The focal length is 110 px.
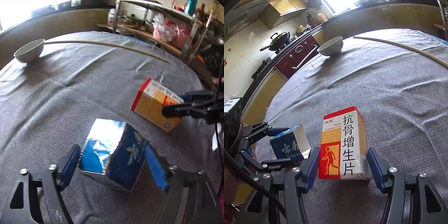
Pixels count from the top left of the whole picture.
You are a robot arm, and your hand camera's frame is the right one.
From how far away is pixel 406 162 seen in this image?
0.308ft

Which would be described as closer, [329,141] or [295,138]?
[329,141]

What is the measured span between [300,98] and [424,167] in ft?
1.109

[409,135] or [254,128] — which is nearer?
[409,135]

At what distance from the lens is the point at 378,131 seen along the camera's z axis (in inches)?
5.38

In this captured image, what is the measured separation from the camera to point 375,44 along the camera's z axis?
287 millimetres

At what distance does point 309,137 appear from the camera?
0.666 ft

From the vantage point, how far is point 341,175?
0.085 meters

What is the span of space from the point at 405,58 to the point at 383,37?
0.648 ft

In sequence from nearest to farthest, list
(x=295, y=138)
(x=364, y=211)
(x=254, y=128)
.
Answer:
(x=364, y=211) → (x=295, y=138) → (x=254, y=128)

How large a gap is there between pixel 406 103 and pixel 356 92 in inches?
3.82

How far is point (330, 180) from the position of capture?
13.0cm

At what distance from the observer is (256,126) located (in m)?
0.191

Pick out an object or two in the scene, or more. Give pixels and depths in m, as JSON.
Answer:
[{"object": "orange box", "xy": [344, 144], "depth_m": 0.103}]

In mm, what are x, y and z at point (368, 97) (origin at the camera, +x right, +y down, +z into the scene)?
(56, -27, 180)

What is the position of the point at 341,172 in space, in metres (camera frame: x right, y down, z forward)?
(0.004, 0.056, 0.086)

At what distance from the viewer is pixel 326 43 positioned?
40.3 centimetres

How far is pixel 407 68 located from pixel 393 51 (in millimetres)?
89
